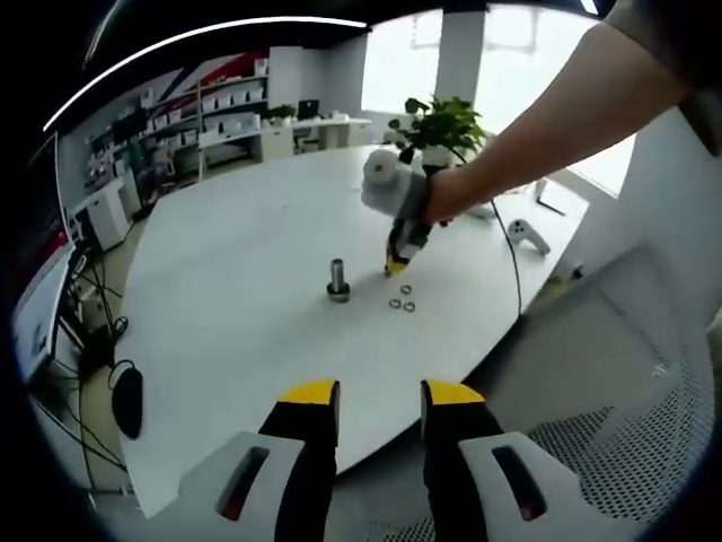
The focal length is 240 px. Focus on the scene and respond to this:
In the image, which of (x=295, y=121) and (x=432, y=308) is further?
(x=295, y=121)

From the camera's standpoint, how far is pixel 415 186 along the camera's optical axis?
266 millimetres

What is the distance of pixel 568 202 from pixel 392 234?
1340mm

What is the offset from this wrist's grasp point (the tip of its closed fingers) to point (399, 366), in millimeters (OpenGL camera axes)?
(34, -66, -167)

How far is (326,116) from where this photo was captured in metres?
3.27

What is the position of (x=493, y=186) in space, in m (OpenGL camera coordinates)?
(0.137, 0.103, -0.242)

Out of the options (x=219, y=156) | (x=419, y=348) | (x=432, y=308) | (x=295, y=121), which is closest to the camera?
(x=419, y=348)

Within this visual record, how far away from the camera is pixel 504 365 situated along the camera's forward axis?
295 mm

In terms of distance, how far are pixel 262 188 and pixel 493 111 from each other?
2732 mm

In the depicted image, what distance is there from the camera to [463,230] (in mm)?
571

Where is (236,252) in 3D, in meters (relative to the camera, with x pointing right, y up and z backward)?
(-0.296, 0.049, -0.445)

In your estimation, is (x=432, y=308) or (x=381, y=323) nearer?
(x=381, y=323)

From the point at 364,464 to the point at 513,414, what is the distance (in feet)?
0.64

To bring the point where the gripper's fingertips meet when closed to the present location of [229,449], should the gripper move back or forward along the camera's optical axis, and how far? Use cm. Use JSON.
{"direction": "back", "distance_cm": 7.6}

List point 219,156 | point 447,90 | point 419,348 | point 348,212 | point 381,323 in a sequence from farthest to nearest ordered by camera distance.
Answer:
point 219,156
point 447,90
point 348,212
point 381,323
point 419,348

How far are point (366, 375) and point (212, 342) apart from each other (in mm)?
230

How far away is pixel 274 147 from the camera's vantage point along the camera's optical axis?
8.272 ft

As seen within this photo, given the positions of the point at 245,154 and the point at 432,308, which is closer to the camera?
the point at 432,308

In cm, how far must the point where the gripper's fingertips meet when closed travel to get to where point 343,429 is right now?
15.9

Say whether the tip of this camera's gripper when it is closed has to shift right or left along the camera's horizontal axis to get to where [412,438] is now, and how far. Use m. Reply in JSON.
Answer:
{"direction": "right", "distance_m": 0.044}

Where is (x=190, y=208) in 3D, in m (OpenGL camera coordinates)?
(-0.636, 0.231, -0.614)

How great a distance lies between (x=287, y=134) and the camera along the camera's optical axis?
2.51 meters

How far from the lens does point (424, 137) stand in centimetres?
88.3

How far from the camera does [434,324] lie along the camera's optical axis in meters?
0.35

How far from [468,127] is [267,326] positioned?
1006mm

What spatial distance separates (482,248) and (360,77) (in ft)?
15.46

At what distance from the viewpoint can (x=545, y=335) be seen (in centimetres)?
33.1
